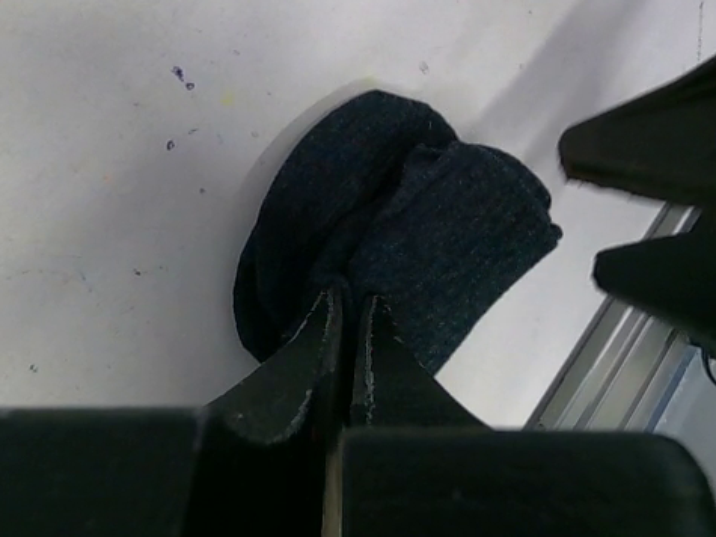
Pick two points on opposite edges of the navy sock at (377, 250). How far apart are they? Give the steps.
True span ≈ 6.6 cm
Edges: (285, 162), (466, 334)
Apparent span = √((466 − 285)² + (334 − 162)²) = 250 px
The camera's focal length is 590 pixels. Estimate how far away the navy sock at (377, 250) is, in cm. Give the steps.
Depth = focal length × true span / apparent span = 590 × 6.6 / 250 = 15.6 cm
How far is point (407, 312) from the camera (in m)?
0.149
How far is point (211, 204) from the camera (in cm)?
14.7
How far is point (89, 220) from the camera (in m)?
0.131
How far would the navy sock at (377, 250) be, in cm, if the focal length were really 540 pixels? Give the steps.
Depth = focal length × true span / apparent span = 540 × 6.6 / 250 = 14.3 cm
